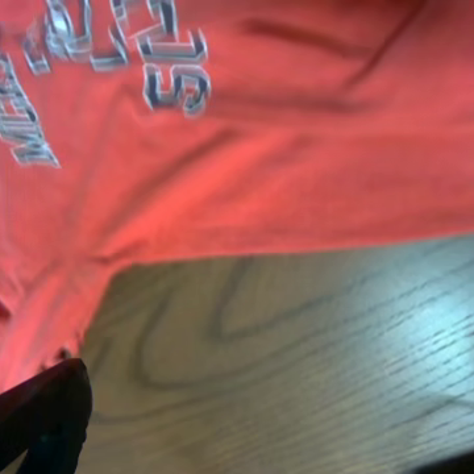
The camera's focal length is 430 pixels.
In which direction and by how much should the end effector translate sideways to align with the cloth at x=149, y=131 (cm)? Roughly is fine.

left 10 cm

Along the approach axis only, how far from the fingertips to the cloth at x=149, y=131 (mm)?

about 220 mm

